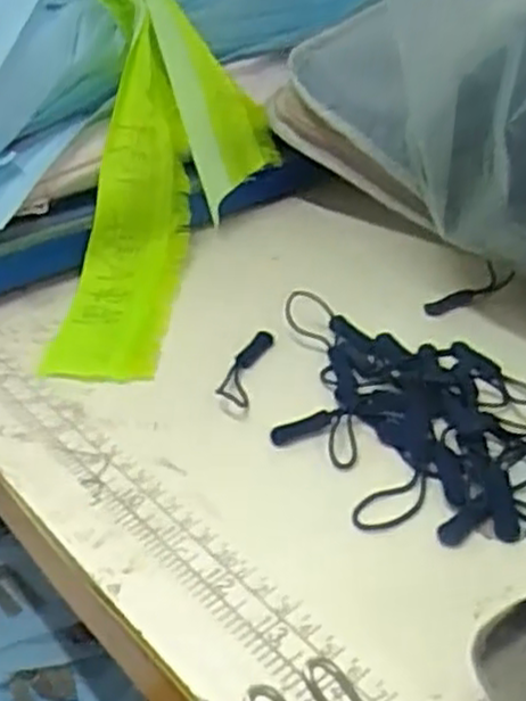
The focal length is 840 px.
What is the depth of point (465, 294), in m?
0.397
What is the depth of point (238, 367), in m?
0.369
